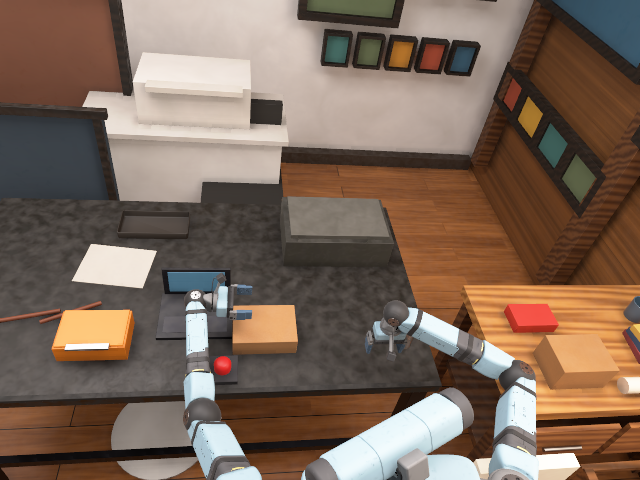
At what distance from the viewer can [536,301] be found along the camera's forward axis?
2.160 meters

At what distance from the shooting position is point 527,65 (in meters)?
3.291

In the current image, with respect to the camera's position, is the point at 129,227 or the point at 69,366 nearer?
the point at 69,366

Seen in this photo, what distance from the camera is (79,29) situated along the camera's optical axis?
247.9 centimetres

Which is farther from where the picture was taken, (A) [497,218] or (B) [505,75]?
(A) [497,218]

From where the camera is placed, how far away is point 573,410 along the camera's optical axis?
179.0 centimetres

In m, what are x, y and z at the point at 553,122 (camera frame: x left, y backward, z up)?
(-1.352, -2.884, 0.680)

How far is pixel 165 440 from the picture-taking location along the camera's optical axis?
2207 millimetres

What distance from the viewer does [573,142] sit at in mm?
2709

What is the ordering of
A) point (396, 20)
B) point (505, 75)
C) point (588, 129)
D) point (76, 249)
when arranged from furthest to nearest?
point (505, 75)
point (396, 20)
point (588, 129)
point (76, 249)

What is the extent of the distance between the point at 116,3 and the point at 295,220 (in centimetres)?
142.2

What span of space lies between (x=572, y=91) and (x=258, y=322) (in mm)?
2370

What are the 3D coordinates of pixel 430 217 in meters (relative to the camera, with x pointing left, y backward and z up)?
(-0.809, -3.644, 0.165)

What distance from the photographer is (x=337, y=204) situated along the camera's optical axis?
2120mm

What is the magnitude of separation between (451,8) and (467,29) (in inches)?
7.88

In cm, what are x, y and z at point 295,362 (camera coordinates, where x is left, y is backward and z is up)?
(8.5, -172.0, -42.3)

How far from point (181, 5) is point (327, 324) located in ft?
7.684

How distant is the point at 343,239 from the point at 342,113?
1.998 metres

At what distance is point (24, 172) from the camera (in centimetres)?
224.2

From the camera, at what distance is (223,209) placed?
224.7cm

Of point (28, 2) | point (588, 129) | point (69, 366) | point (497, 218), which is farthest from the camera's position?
point (497, 218)

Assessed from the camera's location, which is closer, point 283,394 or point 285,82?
point 283,394

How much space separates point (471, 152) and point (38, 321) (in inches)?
135.63
